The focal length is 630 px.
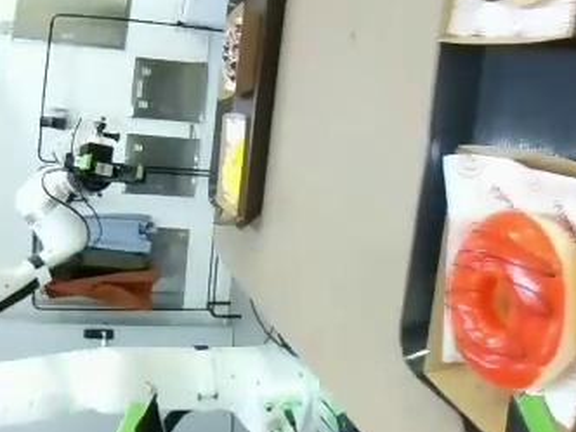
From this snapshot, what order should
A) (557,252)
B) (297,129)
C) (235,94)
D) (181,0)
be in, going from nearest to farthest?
(557,252) < (297,129) < (235,94) < (181,0)

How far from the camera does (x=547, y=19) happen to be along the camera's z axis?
29.0cm

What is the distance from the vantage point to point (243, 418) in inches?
40.85

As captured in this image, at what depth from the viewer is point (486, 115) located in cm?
37.7

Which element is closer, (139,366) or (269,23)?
(269,23)

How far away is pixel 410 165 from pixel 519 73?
0.143m

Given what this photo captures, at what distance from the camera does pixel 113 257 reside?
13.382ft

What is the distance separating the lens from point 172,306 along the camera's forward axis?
4.303 meters

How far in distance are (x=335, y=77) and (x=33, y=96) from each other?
12.483 ft

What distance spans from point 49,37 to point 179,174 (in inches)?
51.45

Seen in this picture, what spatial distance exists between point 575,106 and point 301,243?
444 mm

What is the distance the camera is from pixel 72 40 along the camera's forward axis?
396.8 centimetres

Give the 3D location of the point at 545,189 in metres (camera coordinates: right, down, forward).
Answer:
(0.122, -0.013, 0.281)

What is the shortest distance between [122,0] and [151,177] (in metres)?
1.235

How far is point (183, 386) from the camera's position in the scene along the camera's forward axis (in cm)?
99.9

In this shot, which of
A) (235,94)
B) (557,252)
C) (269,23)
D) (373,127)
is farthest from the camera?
(235,94)

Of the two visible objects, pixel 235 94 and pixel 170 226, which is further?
pixel 170 226

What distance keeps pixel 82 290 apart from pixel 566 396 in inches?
151.09

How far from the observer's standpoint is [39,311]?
155.20 inches

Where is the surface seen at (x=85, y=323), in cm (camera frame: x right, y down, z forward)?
(-136.0, 71.0, 403.6)

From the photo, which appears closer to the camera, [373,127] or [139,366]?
[373,127]

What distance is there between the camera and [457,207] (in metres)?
0.340

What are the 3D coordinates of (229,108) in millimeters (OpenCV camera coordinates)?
(-96, -176, 1020)
